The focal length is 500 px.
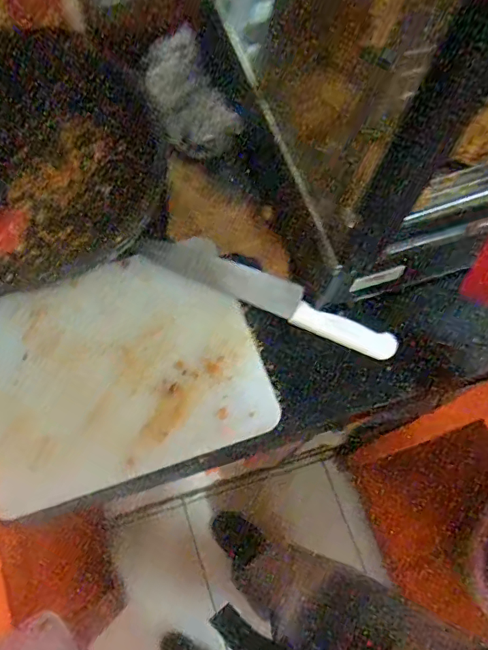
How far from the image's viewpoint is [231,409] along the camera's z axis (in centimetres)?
60.4

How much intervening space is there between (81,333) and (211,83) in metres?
0.403

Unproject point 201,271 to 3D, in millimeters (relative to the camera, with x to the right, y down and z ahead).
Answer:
(-60, -71, 687)

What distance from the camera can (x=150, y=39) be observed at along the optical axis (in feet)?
2.426

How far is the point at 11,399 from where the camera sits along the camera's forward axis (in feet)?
1.945

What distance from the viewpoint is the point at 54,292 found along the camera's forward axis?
63.2 centimetres

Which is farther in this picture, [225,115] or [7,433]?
[225,115]

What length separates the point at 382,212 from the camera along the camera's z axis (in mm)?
675

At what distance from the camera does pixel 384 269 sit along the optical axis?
718 millimetres

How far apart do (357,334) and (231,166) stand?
0.991 ft

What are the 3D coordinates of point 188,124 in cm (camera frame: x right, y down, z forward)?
(-8.6, -29.6, 77.0)

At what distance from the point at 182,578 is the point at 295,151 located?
1067mm

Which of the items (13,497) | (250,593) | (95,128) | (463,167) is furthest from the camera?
(250,593)

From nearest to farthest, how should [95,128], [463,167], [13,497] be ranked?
[13,497] → [463,167] → [95,128]

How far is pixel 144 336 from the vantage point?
640mm

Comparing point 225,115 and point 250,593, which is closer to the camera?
point 225,115

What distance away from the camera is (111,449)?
1.882 feet

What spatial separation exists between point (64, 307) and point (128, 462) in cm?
21.8

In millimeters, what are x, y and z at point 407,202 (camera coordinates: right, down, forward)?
(199, -149, 661)

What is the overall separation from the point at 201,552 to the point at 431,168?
106.0cm

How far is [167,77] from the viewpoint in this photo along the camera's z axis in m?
0.756

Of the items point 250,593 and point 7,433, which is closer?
point 7,433

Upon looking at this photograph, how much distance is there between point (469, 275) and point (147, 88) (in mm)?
520
